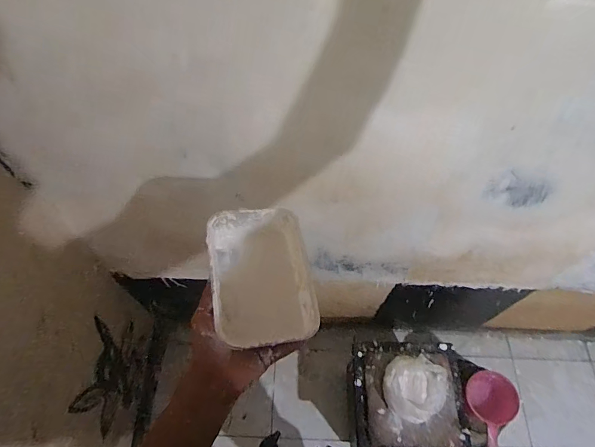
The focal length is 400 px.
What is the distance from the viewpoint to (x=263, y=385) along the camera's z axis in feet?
4.498

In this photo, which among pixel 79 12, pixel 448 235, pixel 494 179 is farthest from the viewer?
pixel 448 235

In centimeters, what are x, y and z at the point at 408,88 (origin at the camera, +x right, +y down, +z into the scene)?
(14.5, -17.7, 51.8)

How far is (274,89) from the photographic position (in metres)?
0.539

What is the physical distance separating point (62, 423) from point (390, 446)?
77.8 cm

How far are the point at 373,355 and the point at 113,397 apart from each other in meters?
0.704

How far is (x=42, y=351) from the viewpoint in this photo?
0.837 meters

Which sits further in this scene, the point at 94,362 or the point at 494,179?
the point at 94,362

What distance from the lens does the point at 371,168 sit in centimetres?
67.0

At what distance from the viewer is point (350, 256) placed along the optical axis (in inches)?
38.07

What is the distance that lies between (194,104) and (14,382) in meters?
0.619

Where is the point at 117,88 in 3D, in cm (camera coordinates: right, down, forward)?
(-25.6, -19.2, 56.3)

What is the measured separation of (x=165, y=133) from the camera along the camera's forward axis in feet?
2.051

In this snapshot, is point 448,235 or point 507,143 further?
point 448,235

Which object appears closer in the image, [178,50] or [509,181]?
[178,50]

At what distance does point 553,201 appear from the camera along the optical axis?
29.22 inches

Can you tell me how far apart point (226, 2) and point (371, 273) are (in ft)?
2.534

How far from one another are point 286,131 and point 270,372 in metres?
1.027

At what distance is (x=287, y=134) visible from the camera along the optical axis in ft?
1.985

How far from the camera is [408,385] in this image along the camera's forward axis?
40.11 inches

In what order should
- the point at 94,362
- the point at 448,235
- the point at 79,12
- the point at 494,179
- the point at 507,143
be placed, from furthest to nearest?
the point at 94,362 → the point at 448,235 → the point at 494,179 → the point at 507,143 → the point at 79,12

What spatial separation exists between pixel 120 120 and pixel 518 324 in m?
1.480

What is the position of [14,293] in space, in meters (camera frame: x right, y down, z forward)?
(-0.539, 0.132, 0.756)
